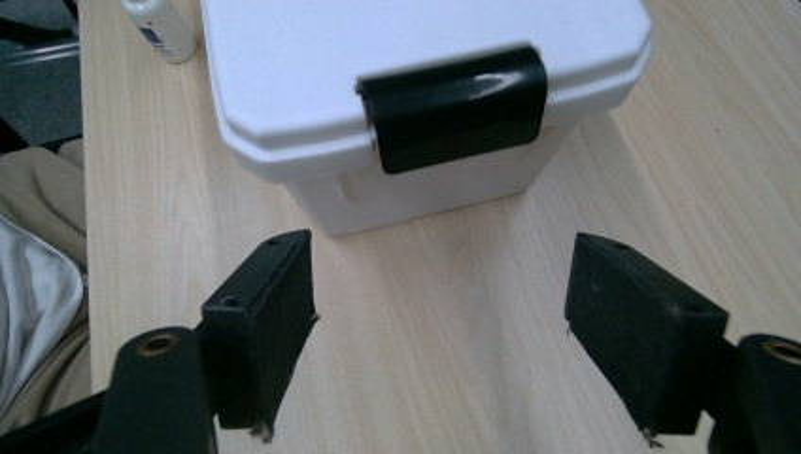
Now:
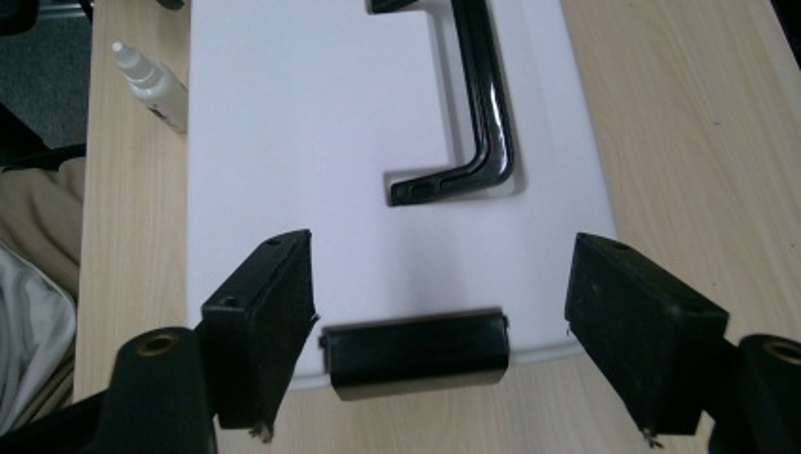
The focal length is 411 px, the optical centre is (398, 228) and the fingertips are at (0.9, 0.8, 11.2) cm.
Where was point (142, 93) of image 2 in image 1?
[134, 9]
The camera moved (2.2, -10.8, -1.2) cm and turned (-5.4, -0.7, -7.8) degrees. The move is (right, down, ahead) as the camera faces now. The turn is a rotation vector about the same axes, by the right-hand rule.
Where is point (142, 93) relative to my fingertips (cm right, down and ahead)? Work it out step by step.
In image 1: (134, 9)
Lens distortion: small
Corrected for the turn = (134, 9) rotated by (5.4, 0.7, 7.8) degrees = (162, -78)
Parallax in y = -78 - 93 = -171 px
Pixels from centre = -78 - 228 = -306 px
Depth = (focal length · move down - pixels from centre · move ahead) / parallax = (411 · (-10.8) - (-306) · (-1.2)) / (-171) = (-4438.8 - 367.2) / (-171) = -4806 / (-171) = 28.1 cm
Right of the camera ≈ -17.7 cm
Down from the camera ≈ -9.3 cm
From the fingertips = (right, down, depth) - fingertips = (-17.7, -9.3, 28.1) - (0.9, 0.8, 11.2) = (-18.6, -10.1, 16.9) cm
Between the fingers? no
